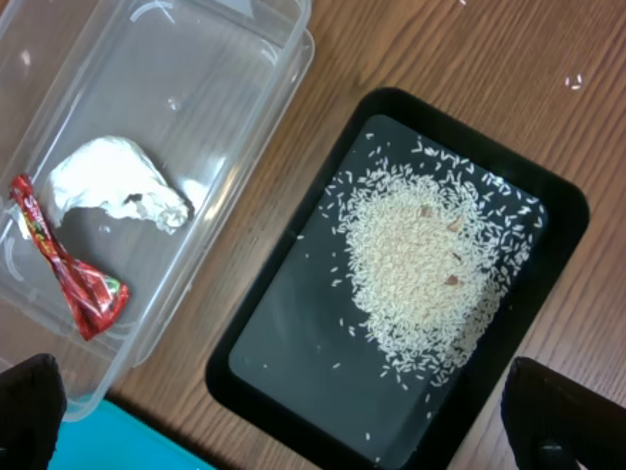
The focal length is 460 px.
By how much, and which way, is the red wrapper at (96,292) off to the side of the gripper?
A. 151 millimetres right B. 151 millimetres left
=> B.
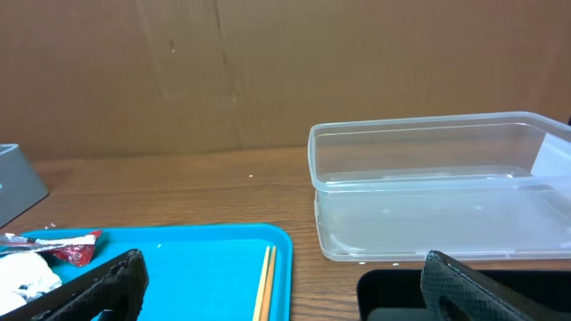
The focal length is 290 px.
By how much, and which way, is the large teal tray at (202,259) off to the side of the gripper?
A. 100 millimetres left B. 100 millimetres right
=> A.
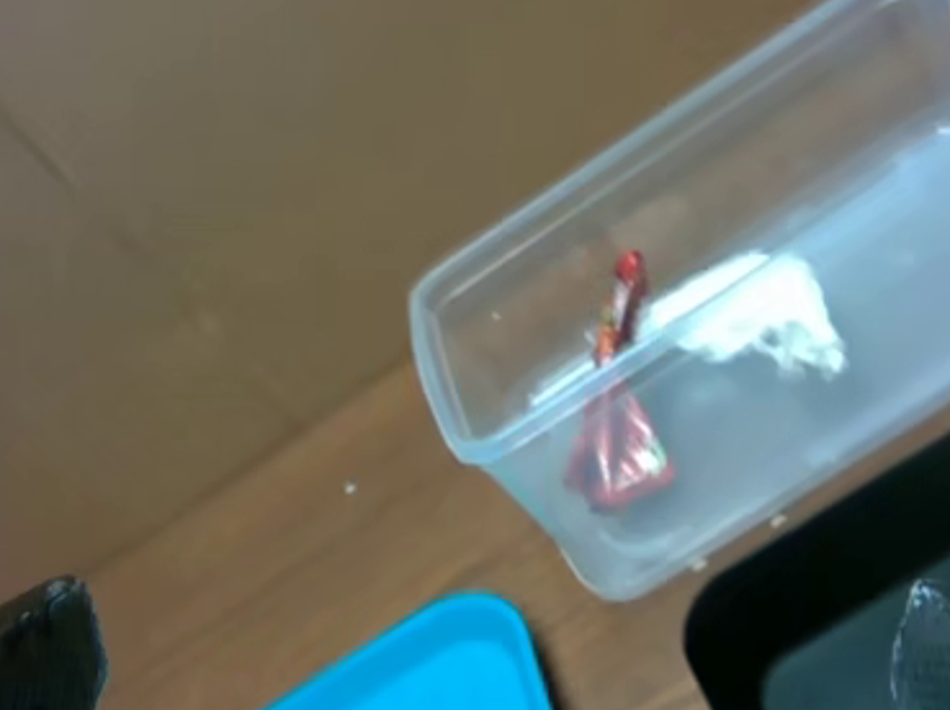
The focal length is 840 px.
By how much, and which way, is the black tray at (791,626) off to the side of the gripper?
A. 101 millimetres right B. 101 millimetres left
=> A.
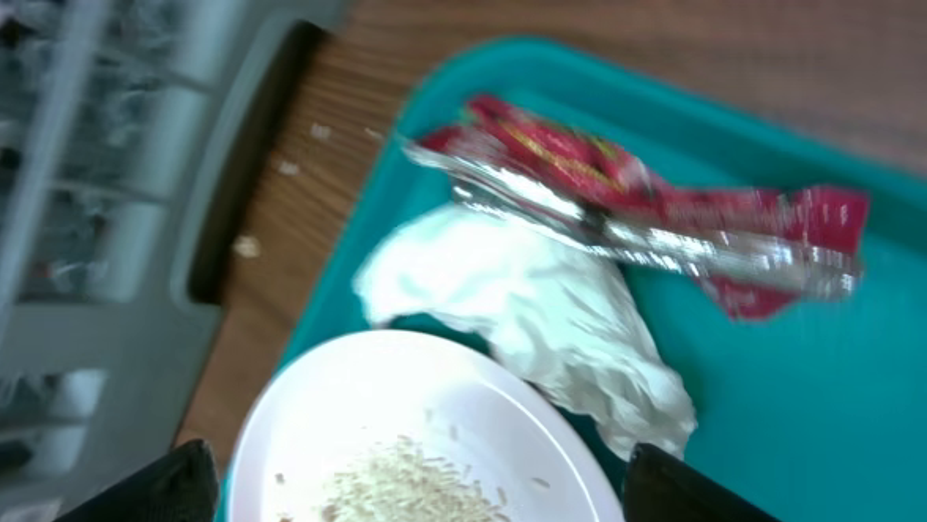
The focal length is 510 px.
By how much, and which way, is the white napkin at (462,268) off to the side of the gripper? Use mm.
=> 16 millimetres right
